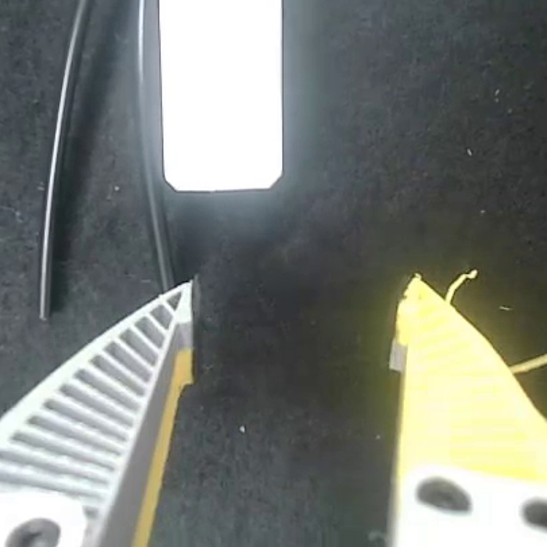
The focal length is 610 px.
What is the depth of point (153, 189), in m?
0.134
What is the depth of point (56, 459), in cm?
8.3
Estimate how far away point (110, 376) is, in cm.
10.1
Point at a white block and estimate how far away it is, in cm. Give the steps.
Location: (220, 49)
Opposite edges: (161, 45), (281, 45)
Size in pixels = 281 − 161 = 120 px
Physical size ≈ 2.1 cm
Distance = focal length × physical size ÷ size in pixels = 610 × 2.1 ÷ 120 = 10.7 cm
